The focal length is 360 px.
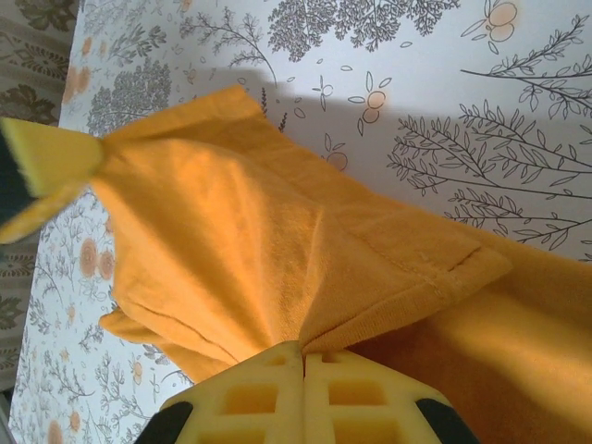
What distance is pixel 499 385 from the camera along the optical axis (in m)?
0.116

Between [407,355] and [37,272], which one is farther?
[37,272]

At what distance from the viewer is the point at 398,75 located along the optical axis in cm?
17.5

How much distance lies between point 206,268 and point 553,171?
15.1 centimetres

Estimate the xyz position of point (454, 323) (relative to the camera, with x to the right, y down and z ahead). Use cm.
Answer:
(5.4, 3.5, 12.4)

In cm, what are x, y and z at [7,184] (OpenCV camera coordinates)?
(-11.9, -1.5, 14.6)

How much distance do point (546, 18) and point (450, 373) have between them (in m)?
0.139

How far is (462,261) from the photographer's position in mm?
117

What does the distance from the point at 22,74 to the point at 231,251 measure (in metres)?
0.482

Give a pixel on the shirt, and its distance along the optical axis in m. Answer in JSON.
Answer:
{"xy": [231, 231], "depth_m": 0.171}

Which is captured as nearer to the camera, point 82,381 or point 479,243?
point 479,243

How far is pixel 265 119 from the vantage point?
0.688 ft

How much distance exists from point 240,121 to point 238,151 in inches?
0.78

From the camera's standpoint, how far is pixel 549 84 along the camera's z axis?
13.7cm

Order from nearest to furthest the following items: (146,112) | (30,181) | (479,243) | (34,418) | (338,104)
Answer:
(479,243) < (30,181) < (338,104) < (146,112) < (34,418)

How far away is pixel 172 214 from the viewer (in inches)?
7.17

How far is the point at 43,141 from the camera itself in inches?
6.11

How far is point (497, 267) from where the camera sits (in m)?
0.117
